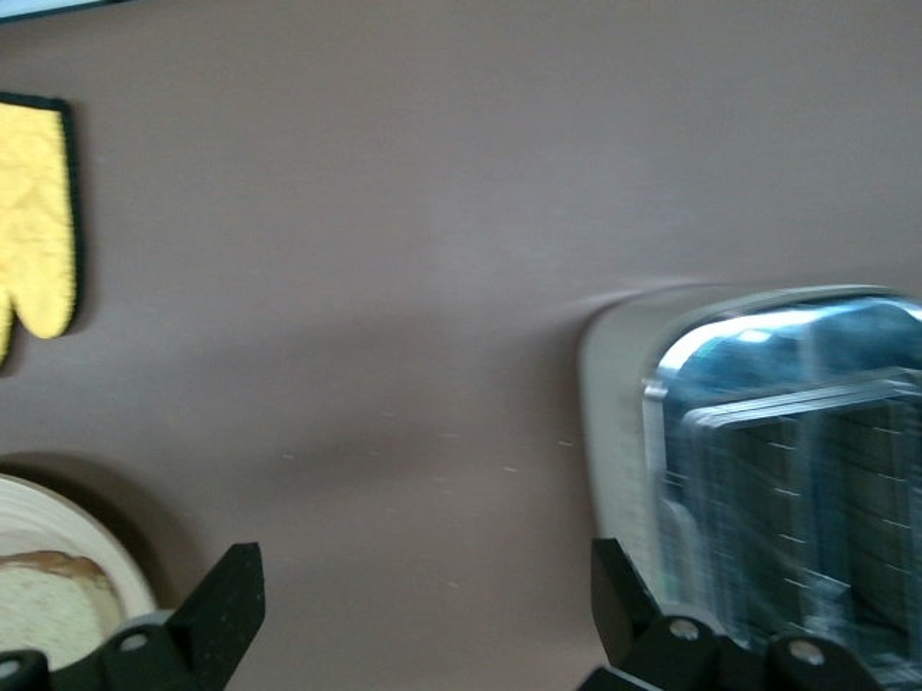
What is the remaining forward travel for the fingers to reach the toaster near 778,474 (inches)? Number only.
4.5
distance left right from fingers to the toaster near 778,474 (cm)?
right 17.1
